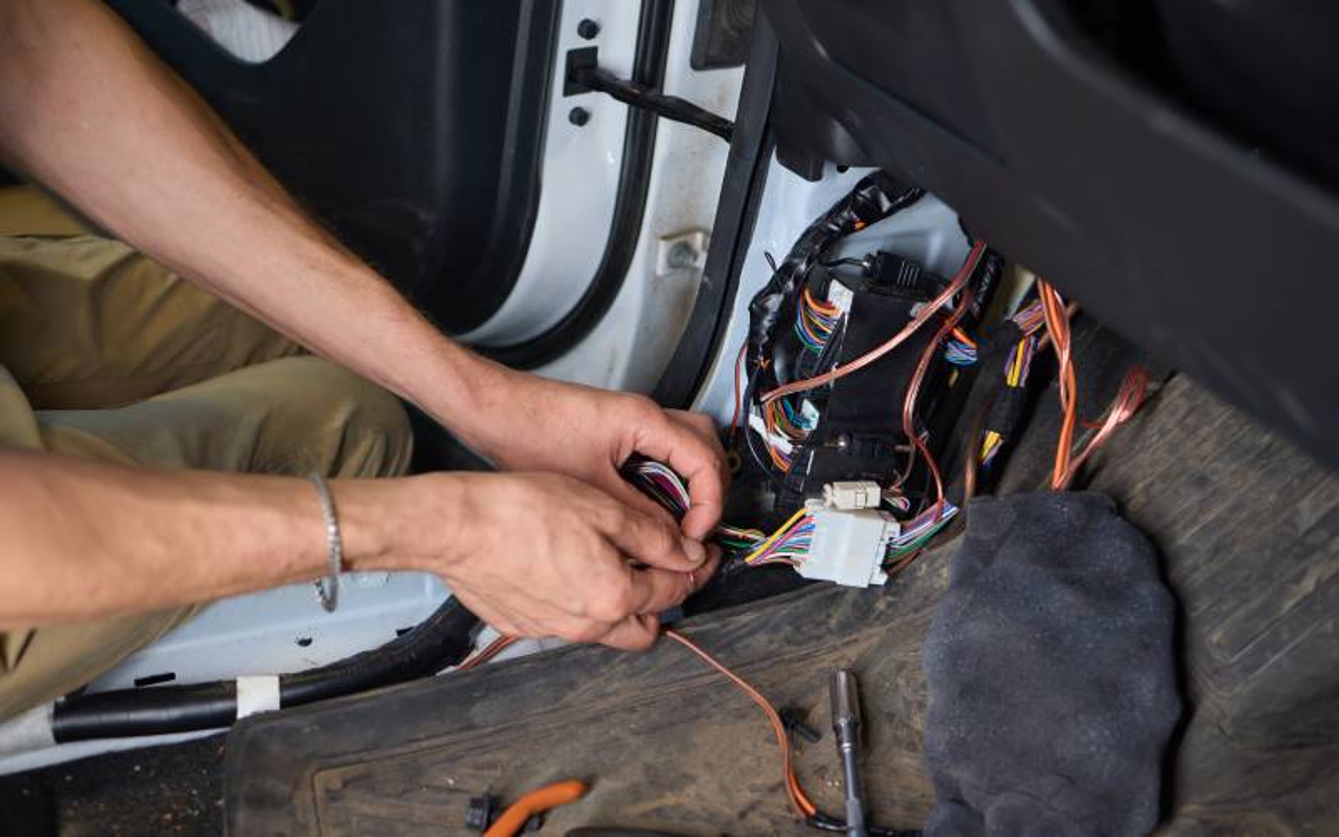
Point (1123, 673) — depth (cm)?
Roughly 84.7 cm.

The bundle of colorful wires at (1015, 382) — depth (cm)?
Roughly 95.0 cm.

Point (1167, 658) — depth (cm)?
Roughly 84.7 cm.

